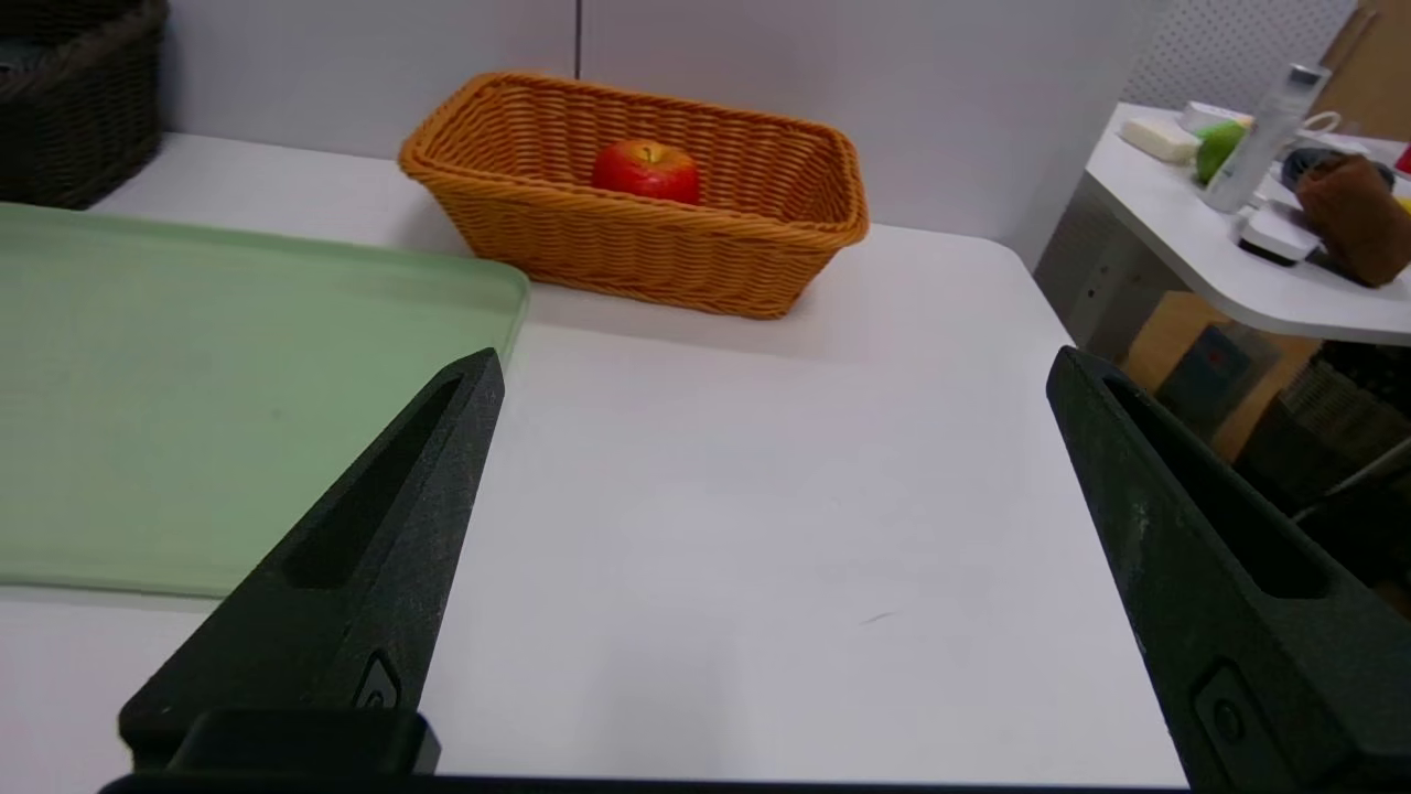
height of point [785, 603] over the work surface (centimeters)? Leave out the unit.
0.0
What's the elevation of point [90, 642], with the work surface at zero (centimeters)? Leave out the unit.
0.0
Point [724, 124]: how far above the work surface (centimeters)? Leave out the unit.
7.6
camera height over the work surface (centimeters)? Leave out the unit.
28.0
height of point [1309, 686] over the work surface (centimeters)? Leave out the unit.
22.7
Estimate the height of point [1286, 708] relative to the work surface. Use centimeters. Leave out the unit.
22.3
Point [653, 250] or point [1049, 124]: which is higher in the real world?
point [1049, 124]
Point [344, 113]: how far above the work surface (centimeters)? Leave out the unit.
3.2
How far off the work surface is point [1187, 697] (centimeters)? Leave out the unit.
20.9
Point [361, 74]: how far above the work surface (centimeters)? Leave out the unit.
6.5
